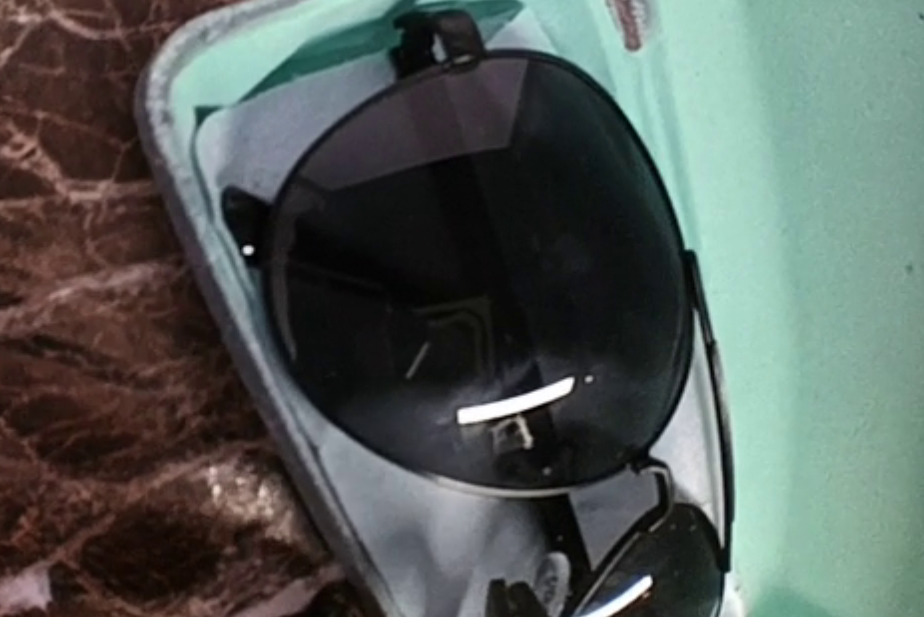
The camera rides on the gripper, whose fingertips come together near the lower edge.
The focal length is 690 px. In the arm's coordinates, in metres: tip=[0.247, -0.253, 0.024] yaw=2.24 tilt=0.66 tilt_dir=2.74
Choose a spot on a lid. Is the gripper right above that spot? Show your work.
Lid: pixel (853, 46)
Going straight down, the gripper lands at: (397, 590)
Offset right in the image ≈ 0.052 m
Offset up in the image ≈ 0.082 m
Image right, in the arm's axes = (cos(yaw), sin(yaw)) = (cos(2.24), sin(2.24)) = (-0.620, 0.784)
Image up, in the arm's axes = (-sin(yaw), cos(yaw)) = (-0.784, -0.620)
Move = offset right * image right + offset up * image up = 0.052 * (-0.620, 0.784) + 0.082 * (-0.784, -0.620) = (-0.097, -0.010) m
New position = tip + move = (0.247, -0.253) + (-0.097, -0.010) = (0.150, -0.263) m
Length of the move = sqrt((-0.097)^2 + (-0.010)^2) = 0.098 m
Lined up (within 0.02 m)? 0.098 >= 0.02, so no
